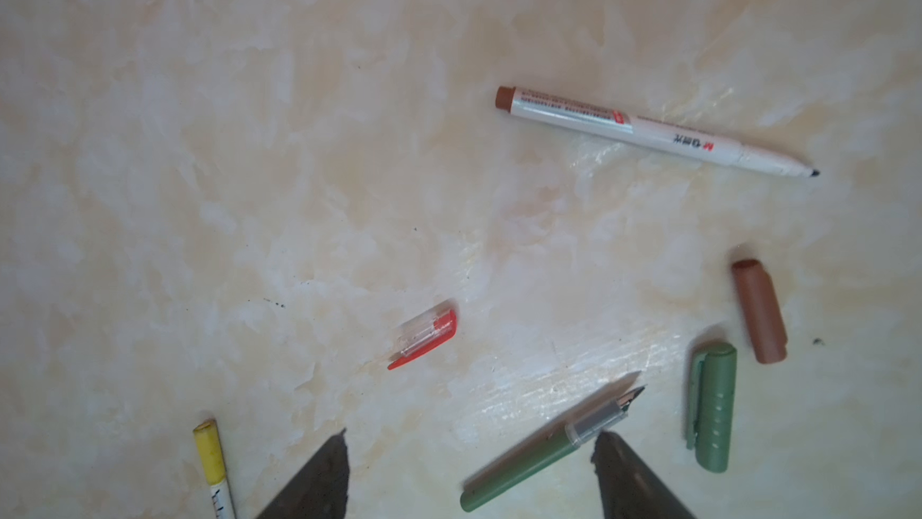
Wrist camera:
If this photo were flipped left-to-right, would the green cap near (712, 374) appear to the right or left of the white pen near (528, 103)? left
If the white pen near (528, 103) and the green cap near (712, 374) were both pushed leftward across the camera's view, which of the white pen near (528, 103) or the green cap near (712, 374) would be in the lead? the white pen
